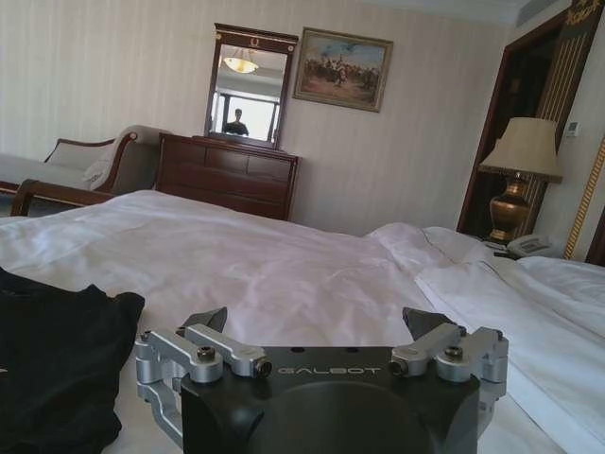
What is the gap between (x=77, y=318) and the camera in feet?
1.746

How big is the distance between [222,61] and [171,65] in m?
0.499

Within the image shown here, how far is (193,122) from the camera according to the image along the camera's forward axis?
348.7cm

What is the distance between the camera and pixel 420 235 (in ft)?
4.747

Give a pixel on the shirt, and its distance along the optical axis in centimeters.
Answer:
(57, 359), 44.1 centimeters

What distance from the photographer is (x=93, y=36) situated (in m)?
3.405

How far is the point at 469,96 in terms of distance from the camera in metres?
3.269

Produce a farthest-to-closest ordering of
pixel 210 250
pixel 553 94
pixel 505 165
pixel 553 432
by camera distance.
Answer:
1. pixel 553 94
2. pixel 505 165
3. pixel 210 250
4. pixel 553 432

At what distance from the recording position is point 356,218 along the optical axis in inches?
139.42

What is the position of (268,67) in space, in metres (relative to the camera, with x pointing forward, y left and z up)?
(3.304, 0.263, 1.456)

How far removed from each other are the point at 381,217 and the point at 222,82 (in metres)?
1.922

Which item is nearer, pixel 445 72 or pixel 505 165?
pixel 505 165

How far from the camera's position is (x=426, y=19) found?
10.433 ft

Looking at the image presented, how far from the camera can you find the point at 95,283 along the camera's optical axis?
2.179ft

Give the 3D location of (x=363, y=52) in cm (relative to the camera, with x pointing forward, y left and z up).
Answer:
(325.5, -57.6, 157.1)

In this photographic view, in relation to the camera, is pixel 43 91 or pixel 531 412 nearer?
pixel 531 412

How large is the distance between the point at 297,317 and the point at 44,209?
167.7cm

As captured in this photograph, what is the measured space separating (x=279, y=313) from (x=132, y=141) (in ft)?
8.630
